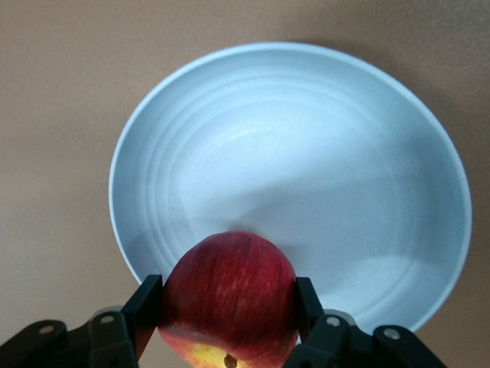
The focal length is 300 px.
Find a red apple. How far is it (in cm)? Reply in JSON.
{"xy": [230, 294], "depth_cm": 12.5}
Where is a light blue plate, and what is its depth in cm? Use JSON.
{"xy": [305, 153], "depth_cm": 16.4}
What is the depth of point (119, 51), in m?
0.174
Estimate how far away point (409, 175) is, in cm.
15.0
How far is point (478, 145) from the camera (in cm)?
15.2
